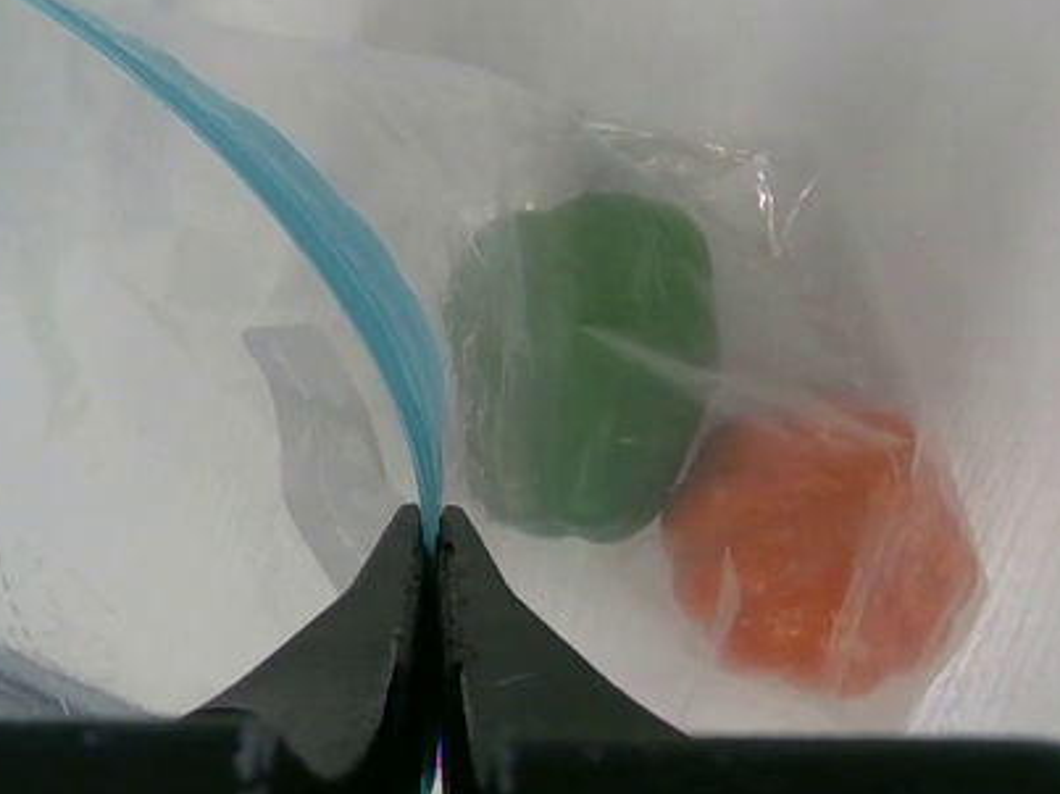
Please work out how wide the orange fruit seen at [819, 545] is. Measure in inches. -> 3.4 inches.
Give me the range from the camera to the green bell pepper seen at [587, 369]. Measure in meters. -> 0.320 meters.
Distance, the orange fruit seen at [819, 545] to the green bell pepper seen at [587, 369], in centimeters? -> 8.6 centimeters.
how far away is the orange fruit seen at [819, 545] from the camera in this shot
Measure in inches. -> 11.8 inches.
